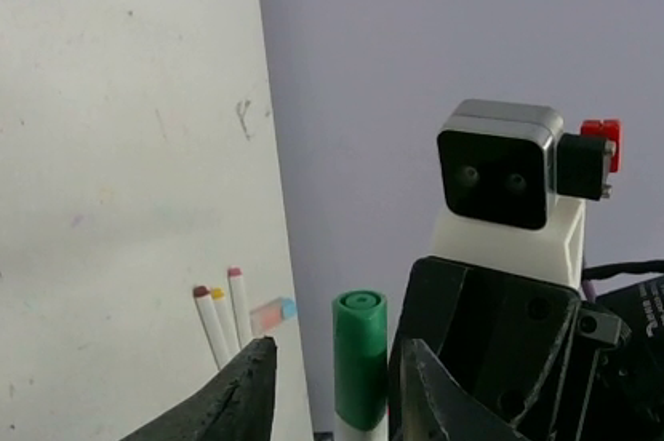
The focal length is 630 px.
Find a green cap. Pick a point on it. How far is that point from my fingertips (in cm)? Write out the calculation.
Where the fingertips would meet: pixel (346, 344), depth ≈ 14.8 cm
Green cap: pixel (359, 312), depth ≈ 13.1 cm
Ahead = object depth − fingertip depth = 13.1 − 14.8 = -1.7 cm
Right of the fingertips ≈ 0.4 cm
Down from the fingertips ≈ -1.0 cm
Total distance = √(ahead² + right² + down²) = √((-1.7)² + 0.4² + (-1.0)²) = 2.0 cm
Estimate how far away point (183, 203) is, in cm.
54.4
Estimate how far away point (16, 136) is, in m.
0.364
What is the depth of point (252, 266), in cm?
67.4
